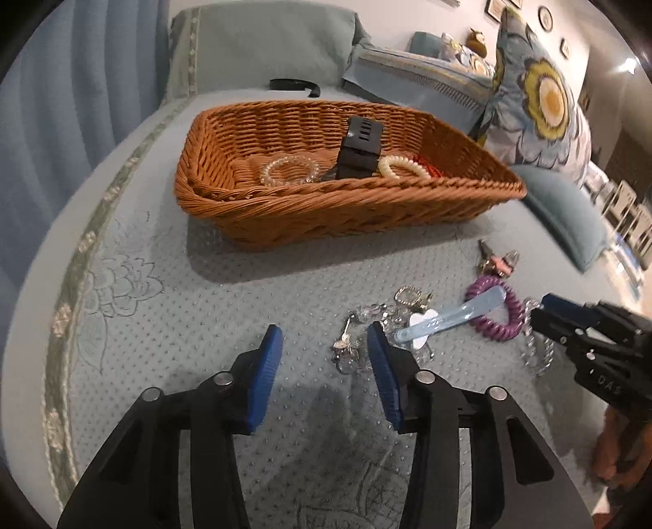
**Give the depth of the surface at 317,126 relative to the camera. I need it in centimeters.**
25 centimetres

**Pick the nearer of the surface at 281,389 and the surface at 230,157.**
The surface at 281,389

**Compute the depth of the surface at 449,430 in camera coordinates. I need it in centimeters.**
5 centimetres

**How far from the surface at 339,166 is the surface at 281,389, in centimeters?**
13 centimetres

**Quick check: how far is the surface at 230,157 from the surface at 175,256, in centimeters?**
13 centimetres

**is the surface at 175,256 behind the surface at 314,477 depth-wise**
Yes

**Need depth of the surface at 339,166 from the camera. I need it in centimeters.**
14 centimetres

